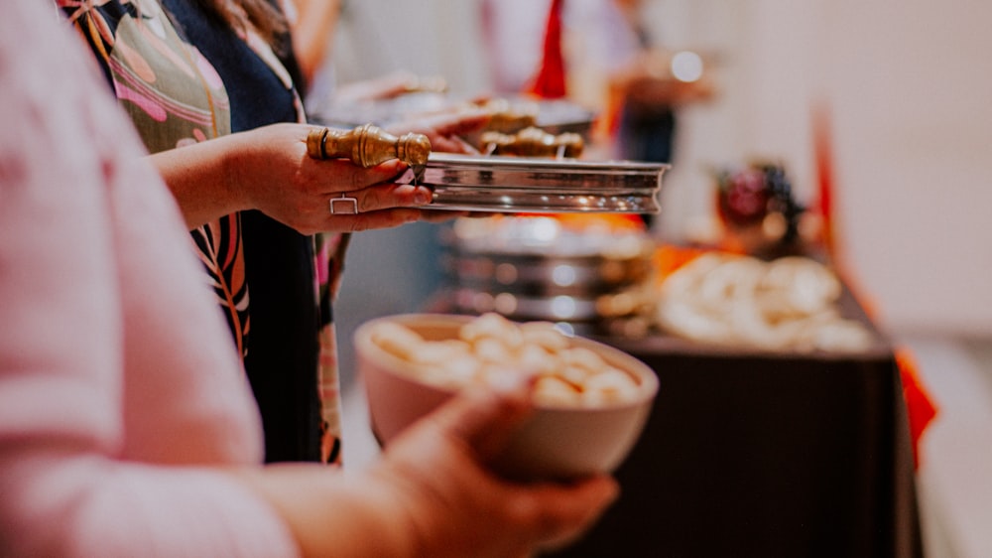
Can you estimate how long the white ceramic bowl is?
Answer:
About 6 inches
Checking: how far is the white ceramic bowl from my camera right now?
Answer:
About 23 inches
